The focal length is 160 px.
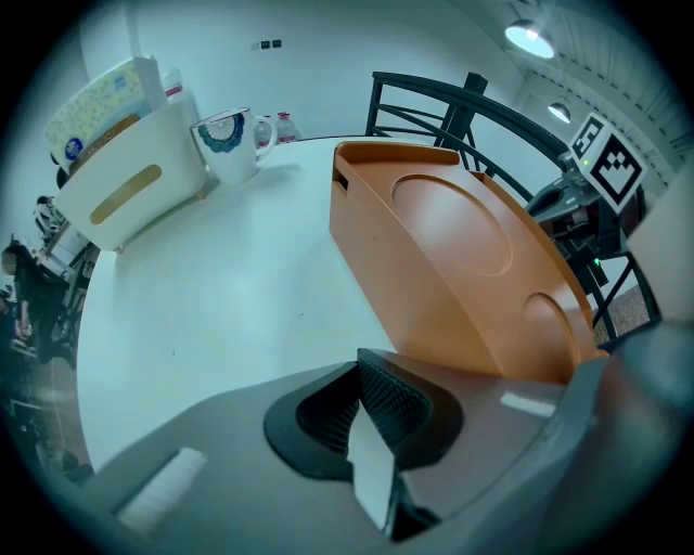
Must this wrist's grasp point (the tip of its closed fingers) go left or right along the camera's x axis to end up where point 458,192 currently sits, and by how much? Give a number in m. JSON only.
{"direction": "right", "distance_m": 0.080}

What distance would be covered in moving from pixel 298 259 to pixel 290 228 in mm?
41

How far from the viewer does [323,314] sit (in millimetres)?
122

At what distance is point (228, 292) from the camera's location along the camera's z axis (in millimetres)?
120

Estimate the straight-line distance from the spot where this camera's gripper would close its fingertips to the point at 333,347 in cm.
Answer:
2.0

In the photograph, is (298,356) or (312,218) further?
(312,218)

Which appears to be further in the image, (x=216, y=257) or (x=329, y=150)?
(x=329, y=150)

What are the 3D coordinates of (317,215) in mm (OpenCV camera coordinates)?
(-36, -68, 171)

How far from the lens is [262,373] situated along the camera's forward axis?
0.321ft

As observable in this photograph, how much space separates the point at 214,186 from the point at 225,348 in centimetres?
22.4

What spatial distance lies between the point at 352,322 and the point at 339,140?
1.251ft

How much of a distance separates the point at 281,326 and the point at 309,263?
0.058 m

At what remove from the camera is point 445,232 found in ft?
0.319

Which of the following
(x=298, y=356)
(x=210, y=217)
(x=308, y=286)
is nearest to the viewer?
(x=298, y=356)

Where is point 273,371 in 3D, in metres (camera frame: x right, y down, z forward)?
(-0.054, 0.067, 0.100)

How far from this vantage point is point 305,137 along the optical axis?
1682 mm

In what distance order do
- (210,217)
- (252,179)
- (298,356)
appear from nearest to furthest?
1. (298,356)
2. (210,217)
3. (252,179)

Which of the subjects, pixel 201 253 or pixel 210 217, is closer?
pixel 201 253

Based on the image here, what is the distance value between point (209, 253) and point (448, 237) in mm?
208

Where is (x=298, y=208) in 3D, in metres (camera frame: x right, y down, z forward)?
(-0.059, -0.077, 0.173)

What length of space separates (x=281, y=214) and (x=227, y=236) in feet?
0.206

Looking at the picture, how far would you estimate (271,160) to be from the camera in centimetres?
22.4

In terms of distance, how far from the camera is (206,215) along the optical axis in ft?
0.508

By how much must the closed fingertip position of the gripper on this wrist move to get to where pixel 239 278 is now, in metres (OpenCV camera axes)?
(-0.105, -0.052, 0.017)

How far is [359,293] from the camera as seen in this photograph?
13.4cm

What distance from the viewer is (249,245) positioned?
5.63 inches
